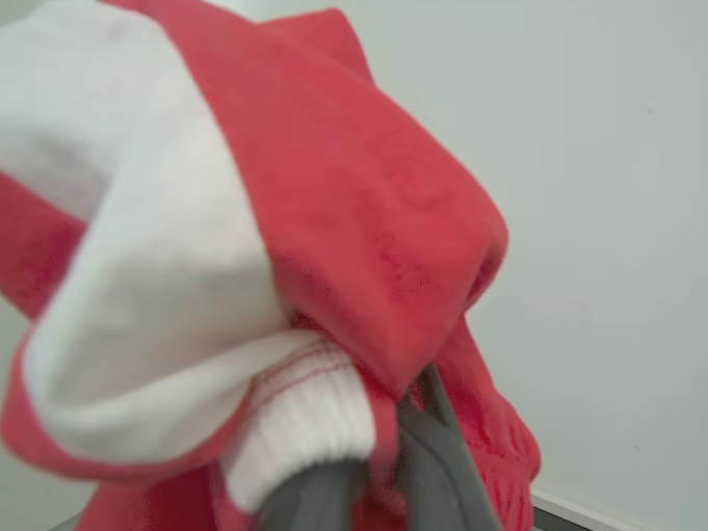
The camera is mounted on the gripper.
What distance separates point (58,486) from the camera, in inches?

27.4 in.

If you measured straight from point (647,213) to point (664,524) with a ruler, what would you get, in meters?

0.416 m.

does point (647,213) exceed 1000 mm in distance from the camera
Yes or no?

No.

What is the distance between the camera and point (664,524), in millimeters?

614 mm.

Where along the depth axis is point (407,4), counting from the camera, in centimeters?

70.5 cm.

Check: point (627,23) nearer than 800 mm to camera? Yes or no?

Yes.

